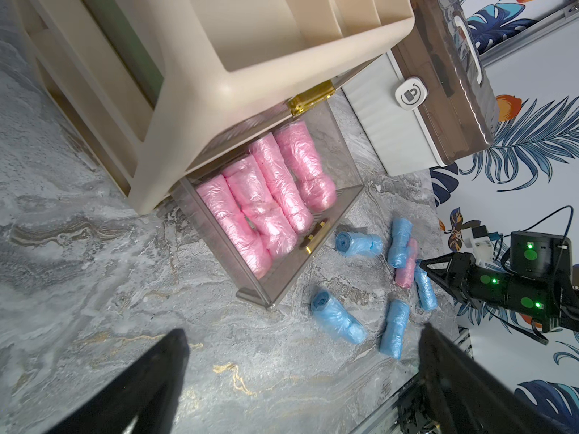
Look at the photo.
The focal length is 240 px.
camera range gap the surface at <514, 35> over the surface at <72, 48> - 47.7 cm
the surface at <286, 239> camera range - 24.9 cm
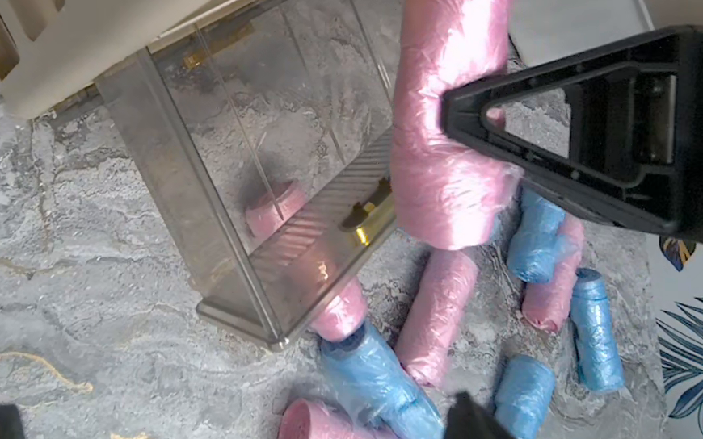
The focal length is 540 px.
camera range gap the surface at <65, 270> over the surface at <534, 172> - 5.0 cm
the surface at <188, 289> camera range - 33.7 cm
